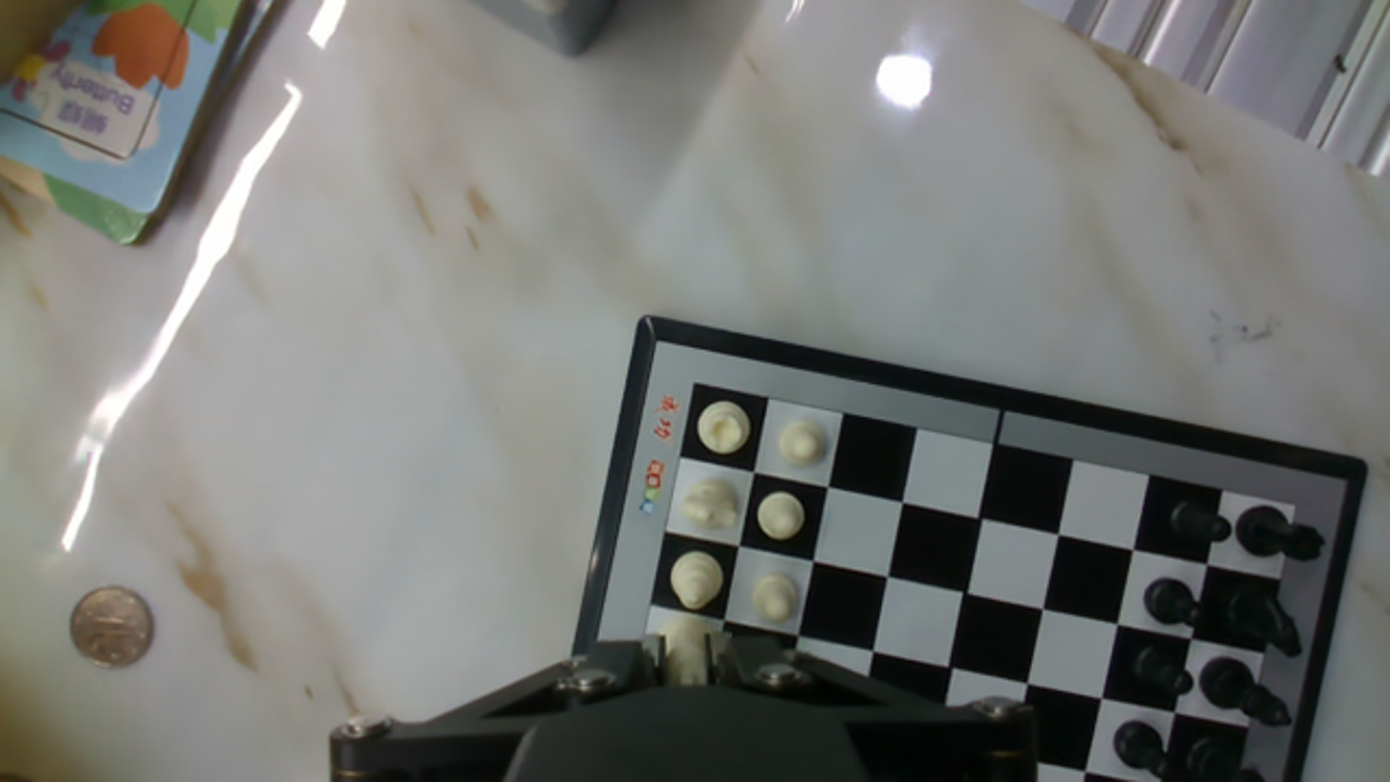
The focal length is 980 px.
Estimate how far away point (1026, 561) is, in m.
0.29
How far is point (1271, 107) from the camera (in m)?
0.31
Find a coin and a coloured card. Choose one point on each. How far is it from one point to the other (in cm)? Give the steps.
Coin: pixel (109, 626), depth ≈ 30.4 cm
Coloured card: pixel (98, 87), depth ≈ 28.8 cm
Difference in the image plane ≈ 16.2 cm
Depth difference = 30.4 - 28.8 = 1.6 cm
Distance = sqrt(difference in the image plane^2 + depth difference^2) = sqrt(16.2^2 + 1.6^2) = 16.3 cm
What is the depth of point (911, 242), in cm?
30.3
